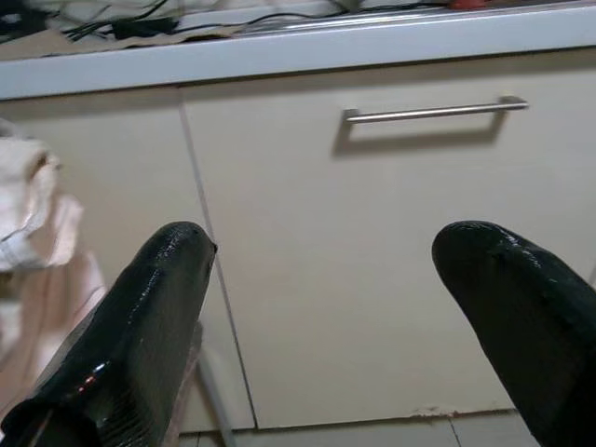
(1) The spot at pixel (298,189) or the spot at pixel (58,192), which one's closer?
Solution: spot at pixel (58,192)
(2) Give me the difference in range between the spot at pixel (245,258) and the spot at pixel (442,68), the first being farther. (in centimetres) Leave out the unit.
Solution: 14.0
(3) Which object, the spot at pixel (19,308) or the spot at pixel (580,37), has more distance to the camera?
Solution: spot at pixel (580,37)
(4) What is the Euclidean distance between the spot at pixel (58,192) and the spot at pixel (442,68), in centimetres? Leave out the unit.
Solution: 38.8
